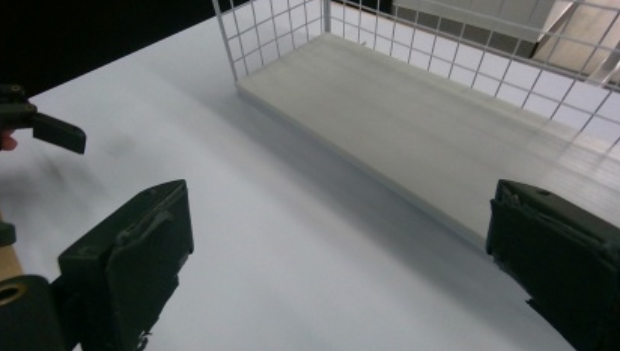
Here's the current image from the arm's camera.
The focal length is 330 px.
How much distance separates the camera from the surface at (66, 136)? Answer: 0.266 meters.
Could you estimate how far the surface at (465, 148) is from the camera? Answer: 0.279 meters.
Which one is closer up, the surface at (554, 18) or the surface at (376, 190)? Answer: The surface at (376, 190).
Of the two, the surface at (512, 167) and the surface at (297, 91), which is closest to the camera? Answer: The surface at (512, 167).
